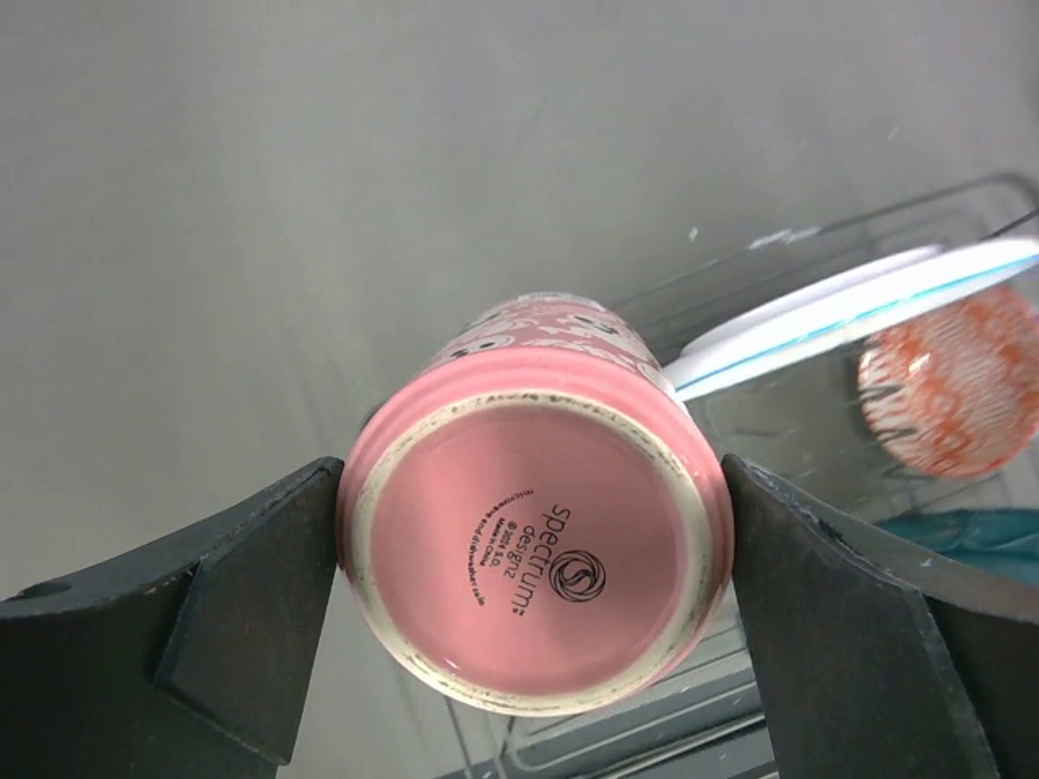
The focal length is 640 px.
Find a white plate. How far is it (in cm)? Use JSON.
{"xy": [841, 309], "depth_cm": 24.1}
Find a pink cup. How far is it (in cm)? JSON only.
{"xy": [536, 512], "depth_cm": 12.7}
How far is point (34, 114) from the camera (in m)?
0.472
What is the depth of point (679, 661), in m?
0.133
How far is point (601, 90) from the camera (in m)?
0.469
